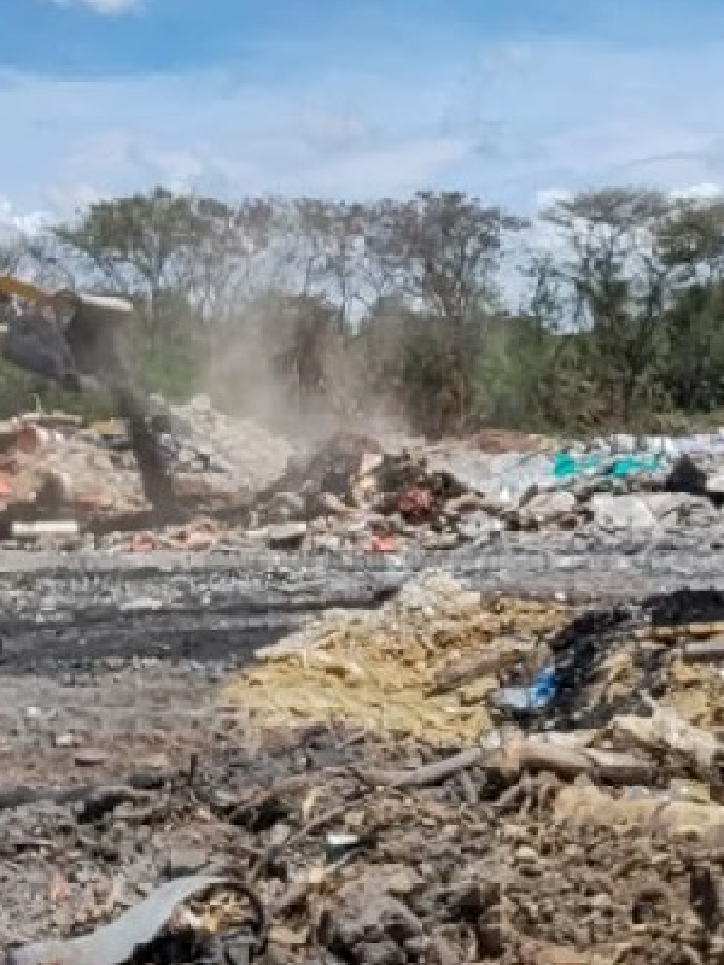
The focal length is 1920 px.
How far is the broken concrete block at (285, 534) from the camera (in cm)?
1726.6
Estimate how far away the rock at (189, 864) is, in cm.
619.5
